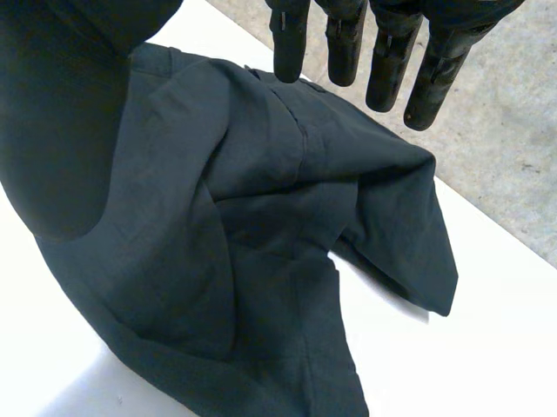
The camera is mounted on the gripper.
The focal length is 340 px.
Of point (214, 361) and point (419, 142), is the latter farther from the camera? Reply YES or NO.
YES.
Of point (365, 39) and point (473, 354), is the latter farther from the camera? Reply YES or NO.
NO.
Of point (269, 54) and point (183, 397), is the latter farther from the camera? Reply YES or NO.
NO.
